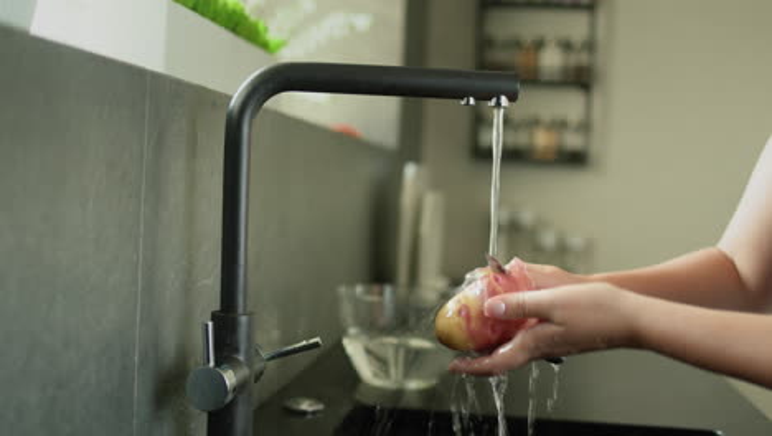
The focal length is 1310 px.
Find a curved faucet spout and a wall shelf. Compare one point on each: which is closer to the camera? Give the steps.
Curved faucet spout: at (335, 86), depth ≈ 110.6 cm
Wall shelf: at (533, 161), depth ≈ 403.8 cm
Compare the depths: 110.6 < 403.8
Closer to the camera: curved faucet spout
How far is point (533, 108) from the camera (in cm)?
408.4
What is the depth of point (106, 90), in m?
1.040
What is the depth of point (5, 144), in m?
0.911
